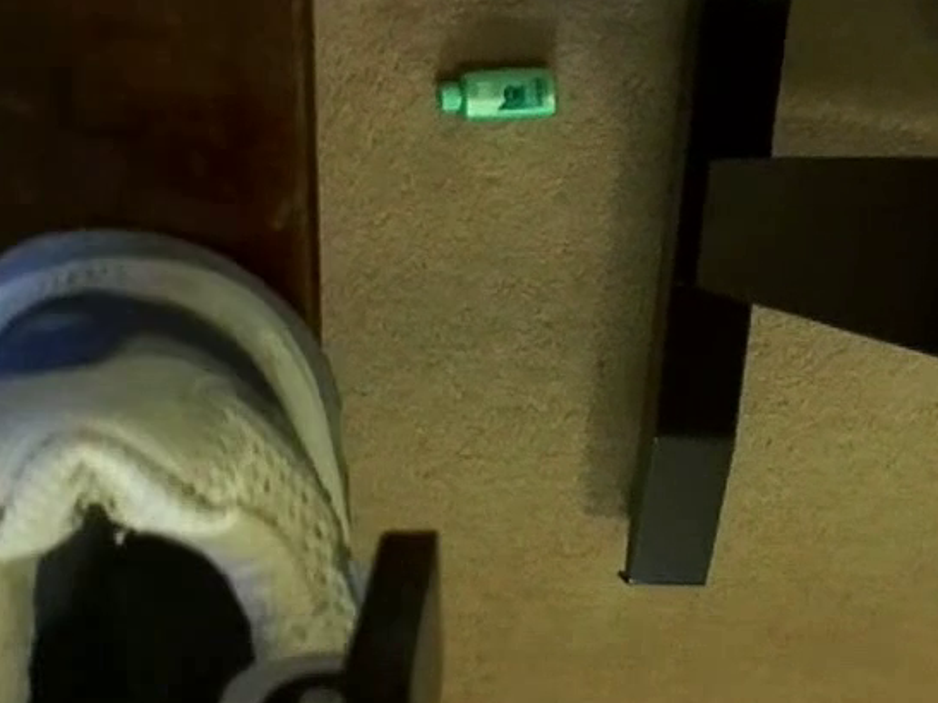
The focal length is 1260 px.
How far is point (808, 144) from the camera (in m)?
1.13
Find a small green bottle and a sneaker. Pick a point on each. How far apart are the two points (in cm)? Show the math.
Small green bottle: at (496, 95), depth ≈ 105.0 cm
Sneaker: at (122, 381), depth ≈ 20.9 cm
Gap in the image plane ≈ 26.5 cm
Depth gap = 105.0 - 20.9 = 84.1 cm
Straight-line distance = sqrt(gap in the image plane^2 + depth gap^2) = sqrt(26.5^2 + 84.1^2) = 88.2 cm
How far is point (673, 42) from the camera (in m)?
1.09
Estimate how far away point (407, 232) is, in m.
1.08
